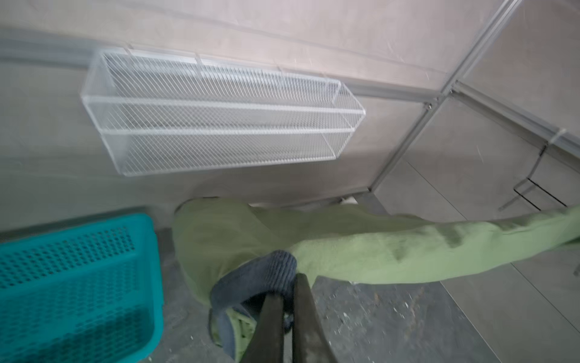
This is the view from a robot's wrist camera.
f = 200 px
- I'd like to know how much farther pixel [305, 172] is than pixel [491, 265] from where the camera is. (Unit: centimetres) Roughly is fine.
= 50
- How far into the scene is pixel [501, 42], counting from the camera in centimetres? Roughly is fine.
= 53
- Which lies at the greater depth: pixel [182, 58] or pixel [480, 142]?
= pixel [480, 142]
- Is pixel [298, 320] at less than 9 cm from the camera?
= Yes.
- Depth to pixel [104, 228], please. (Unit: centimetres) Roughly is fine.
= 43
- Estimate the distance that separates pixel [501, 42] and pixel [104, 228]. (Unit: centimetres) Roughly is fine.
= 105
